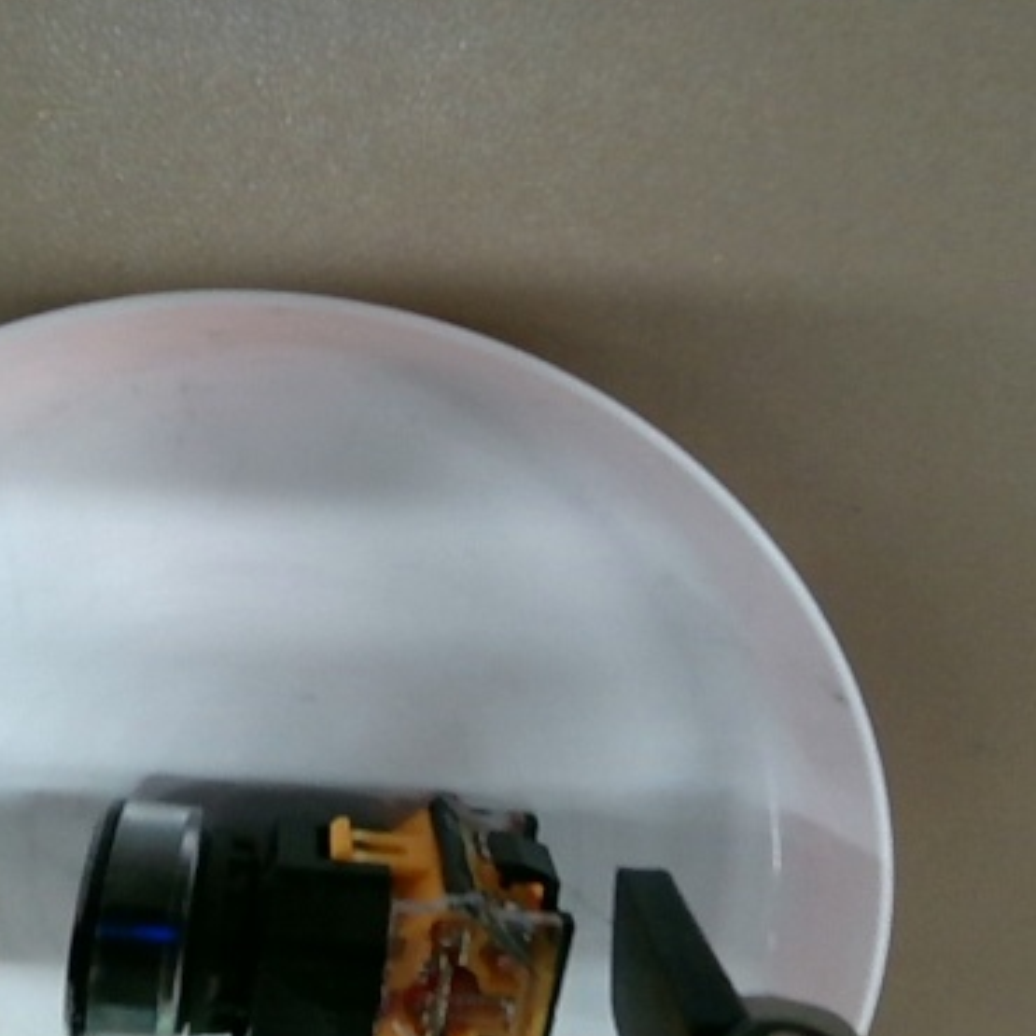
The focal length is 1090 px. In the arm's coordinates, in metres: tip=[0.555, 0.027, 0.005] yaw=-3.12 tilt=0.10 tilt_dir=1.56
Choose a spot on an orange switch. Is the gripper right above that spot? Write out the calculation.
Orange switch: pixel (315, 959)
Going straight down, the gripper lands at: (305, 894)
Gap right in the picture: about 0.002 m
Gap up in the picture: about 0.003 m
Picture right, in the arm's axes = (cos(yaw), sin(yaw)) = (cos(-3.12), sin(-3.12)) = (-1.000, -0.022)
Picture up, in the arm's axes = (-sin(yaw), cos(yaw)) = (0.022, -1.000)
Move = gap right * picture right + gap up * picture up = 0.002 * (-1.000, -0.022) + 0.003 * (0.022, -1.000) = (-0.002, -0.003) m
Target = tip + move = (0.555, 0.027) + (-0.002, -0.003) = (0.553, 0.024) m
Length of the move = sqrt((-0.002)^2 + (-0.003)^2) = 0.004 m
Lined up (within 0.02 m)? 0.004 < 0.02, so yes
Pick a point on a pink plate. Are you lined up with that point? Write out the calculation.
Pink plate: pixel (261, 553)
Going straight down, the gripper lands at: (305, 894)
Gap right in the picture: about -0.005 m
Gap up in the picture: about 0.052 m
Picture right, in the arm's axes = (cos(yaw), sin(yaw)) = (cos(-3.12), sin(-3.12)) = (-1.000, -0.022)
Picture up, in the arm's axes = (-sin(yaw), cos(yaw)) = (0.022, -1.000)
Move = gap right * picture right + gap up * picture up = -0.005 * (-1.000, -0.022) + 0.052 * (0.022, -1.000) = (0.006, -0.052) m
Target = tip + move = (0.555, 0.027) + (0.006, -0.052) = (0.561, -0.025) m
Length of the move = sqrt(0.006^2 + (-0.052)^2) = 0.052 m
Lined up (within 0.02 m)? 0.052 >= 0.02, so no
